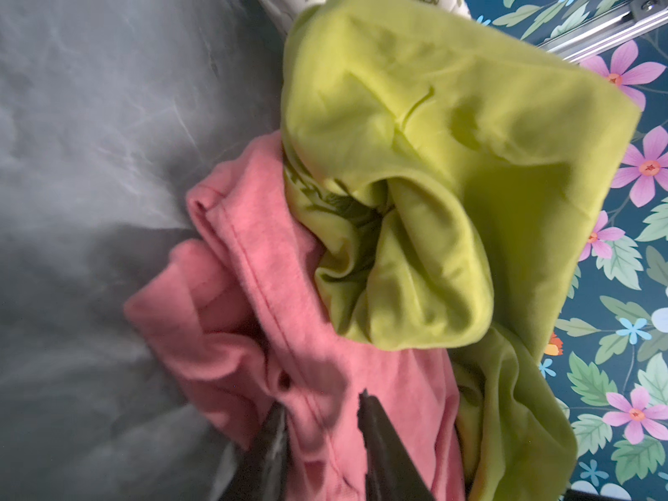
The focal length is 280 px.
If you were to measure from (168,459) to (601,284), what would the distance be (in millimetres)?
553

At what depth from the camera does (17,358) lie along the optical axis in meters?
0.06

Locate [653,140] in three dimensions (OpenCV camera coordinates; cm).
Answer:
(43.2, -13.9, 38.8)

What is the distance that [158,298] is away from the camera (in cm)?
7.4

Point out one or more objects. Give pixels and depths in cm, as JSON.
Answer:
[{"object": "olive-green cloth", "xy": [443, 130], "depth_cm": 10.9}]

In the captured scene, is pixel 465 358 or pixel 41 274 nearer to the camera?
pixel 41 274

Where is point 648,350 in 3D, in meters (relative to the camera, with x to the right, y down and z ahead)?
(0.438, 0.129, 0.395)

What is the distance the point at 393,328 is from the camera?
87mm

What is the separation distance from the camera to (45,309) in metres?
0.06

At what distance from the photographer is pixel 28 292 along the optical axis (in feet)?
0.20

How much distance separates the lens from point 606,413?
41.7 centimetres

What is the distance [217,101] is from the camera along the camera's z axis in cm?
13.1

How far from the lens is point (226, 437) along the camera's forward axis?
0.09m

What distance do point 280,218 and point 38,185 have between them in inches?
2.33

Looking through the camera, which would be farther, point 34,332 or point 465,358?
point 465,358

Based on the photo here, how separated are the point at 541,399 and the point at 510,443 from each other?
0.105ft

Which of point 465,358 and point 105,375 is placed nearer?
point 105,375

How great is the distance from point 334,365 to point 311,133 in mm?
70
